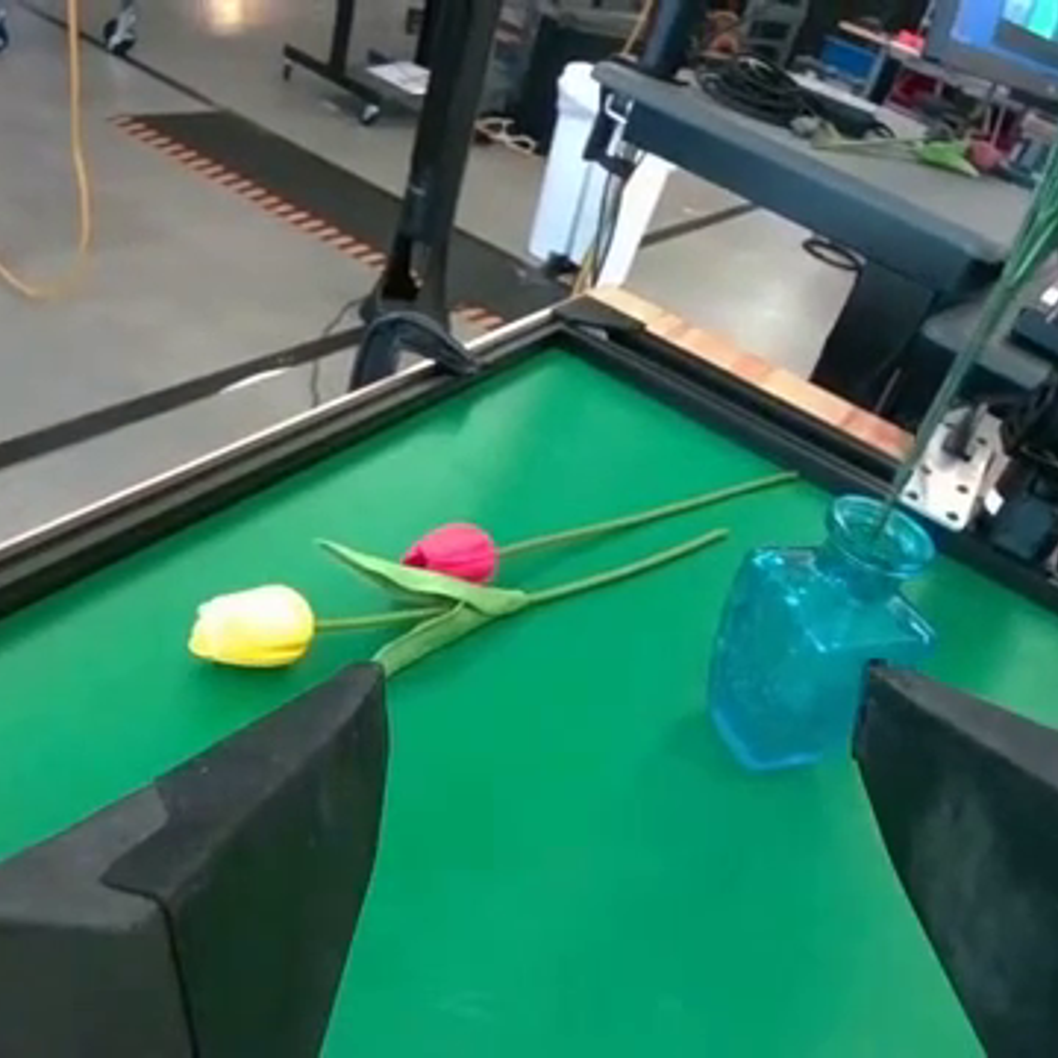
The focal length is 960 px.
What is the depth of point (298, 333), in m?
2.423
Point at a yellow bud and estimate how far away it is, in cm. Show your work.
Location: (251, 633)
Edge pixels: (195, 625), (312, 625)
Size in pixels = 312 - 195 = 117 px
Physical size ≈ 4.6 cm
Depth = focal length * physical size / size in pixels = 960 * 4.6 / 117 = 37.7 cm
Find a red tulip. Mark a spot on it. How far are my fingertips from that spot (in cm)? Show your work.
Where the fingertips would meet: at (637, 704), depth ≈ 11.0 cm
Red tulip: at (454, 548), depth ≈ 46.6 cm
Ahead = object depth - fingertip depth = 46.6 - 11.0 = 35.6 cm
Right of the fingertips ≈ -5.7 cm
Down from the fingertips ≈ -1.4 cm
Straight-line distance = sqrt(ahead^2 + right^2 + down^2) = sqrt(35.6^2 + (-5.7)^2 + (-1.4)^2) = 36.1 cm
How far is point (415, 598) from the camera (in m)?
0.447
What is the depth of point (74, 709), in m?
0.358
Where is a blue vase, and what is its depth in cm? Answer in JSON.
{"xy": [824, 618], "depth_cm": 38.5}
